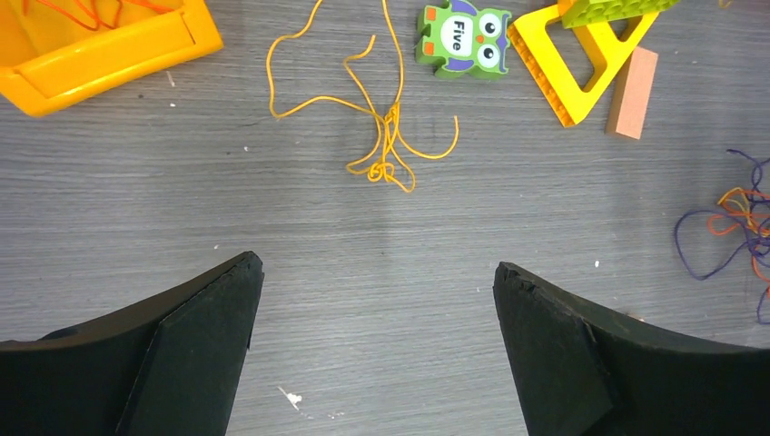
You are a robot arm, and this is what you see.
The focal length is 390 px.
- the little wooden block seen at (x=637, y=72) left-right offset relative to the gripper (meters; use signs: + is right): +0.218
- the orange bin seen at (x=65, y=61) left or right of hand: left
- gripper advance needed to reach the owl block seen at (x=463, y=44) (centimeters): 20.2
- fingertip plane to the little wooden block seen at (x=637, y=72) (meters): 0.223
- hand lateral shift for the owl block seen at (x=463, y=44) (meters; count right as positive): +0.062
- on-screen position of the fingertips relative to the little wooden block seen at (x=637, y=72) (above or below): below
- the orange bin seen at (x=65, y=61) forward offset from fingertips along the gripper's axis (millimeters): 125
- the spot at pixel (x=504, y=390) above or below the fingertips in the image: below
